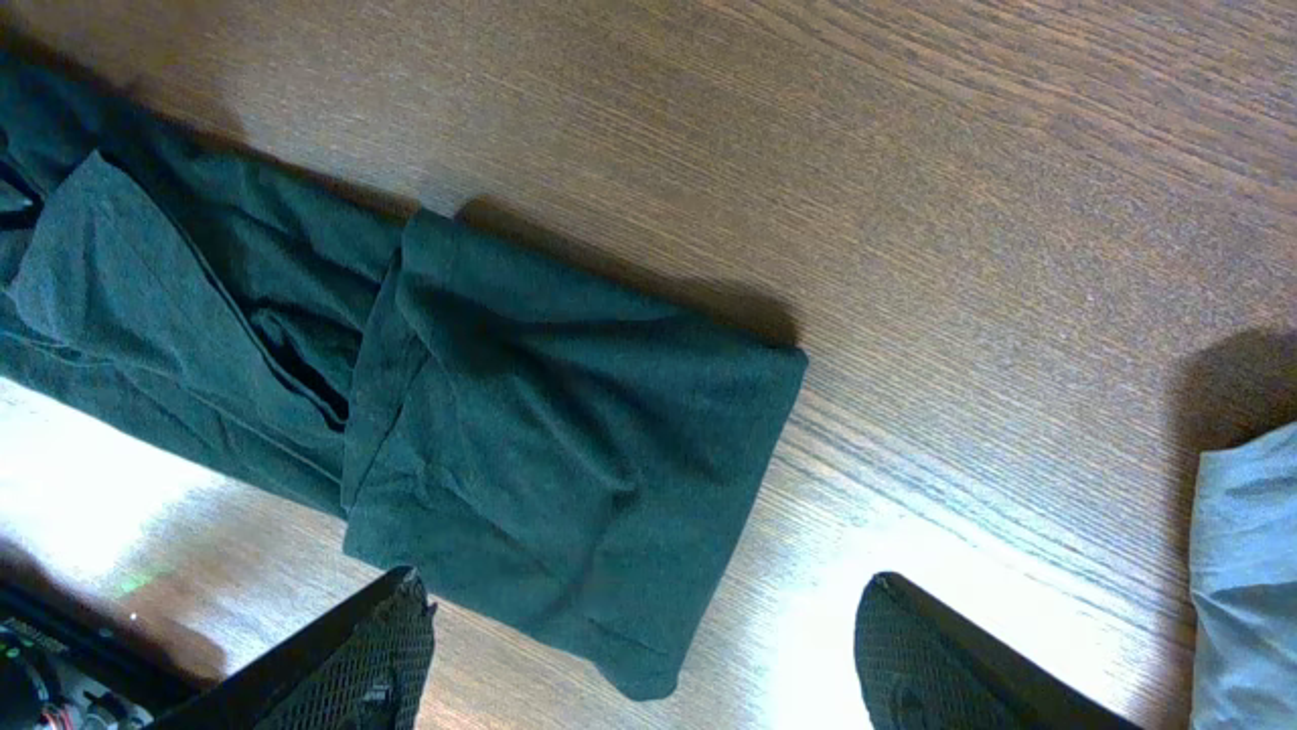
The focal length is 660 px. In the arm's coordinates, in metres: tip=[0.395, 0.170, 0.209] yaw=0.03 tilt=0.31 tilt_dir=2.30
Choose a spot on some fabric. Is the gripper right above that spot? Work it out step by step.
Fabric: at (412, 376)
Going straight down, the gripper lands at: (737, 355)
Gap right in the picture: about -0.157 m
Gap up in the picture: about -0.017 m
Picture right, in the arm's axes = (cos(yaw), sin(yaw)) = (cos(0.03), sin(0.03)) = (1.000, 0.030)
Picture up, in the arm's axes = (-sin(yaw), cos(yaw)) = (-0.030, 1.000)
Move = gap right * picture right + gap up * picture up = -0.157 * (1.000, 0.030) + (-0.017) * (-0.030, 1.000) = (-0.156, -0.022) m
Goal = tip + move = (0.395, 0.170) + (-0.156, -0.022) = (0.239, 0.148) m
Distance to move = sqrt((-0.156)^2 + (-0.022)^2) = 0.158 m
Lined up (within 0.02 m)? 0.158 >= 0.02, so no
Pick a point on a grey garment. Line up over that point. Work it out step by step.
Grey garment: at (1245, 507)
Going straight down, the gripper lands at: (737, 355)
Gap right in the picture: about 0.195 m
Gap up in the picture: about -0.049 m
Picture right, in the arm's axes = (cos(yaw), sin(yaw)) = (cos(0.03), sin(0.03)) = (1.000, 0.030)
Picture up, in the arm's axes = (-sin(yaw), cos(yaw)) = (-0.030, 1.000)
Move = gap right * picture right + gap up * picture up = 0.195 * (1.000, 0.030) + (-0.049) * (-0.030, 1.000) = (0.196, -0.043) m
Goal = tip + move = (0.395, 0.170) + (0.196, -0.043) = (0.591, 0.127) m
Distance to move = sqrt(0.196^2 + (-0.043)^2) = 0.201 m
Lined up to begin with (within 0.02 m)? 0.201 >= 0.02, so no
